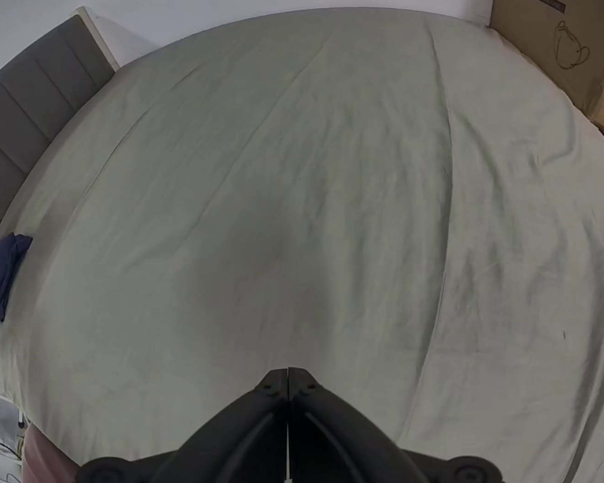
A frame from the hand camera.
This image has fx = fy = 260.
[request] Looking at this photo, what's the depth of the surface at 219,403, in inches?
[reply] 6.1 in.
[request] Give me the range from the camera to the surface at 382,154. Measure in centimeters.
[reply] 24.9 cm.
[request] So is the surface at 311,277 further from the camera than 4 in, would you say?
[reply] Yes.
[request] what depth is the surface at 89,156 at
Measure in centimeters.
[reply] 37.6 cm.
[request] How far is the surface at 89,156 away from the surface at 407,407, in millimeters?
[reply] 601 mm.
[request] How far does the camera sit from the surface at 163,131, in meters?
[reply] 0.342 m.
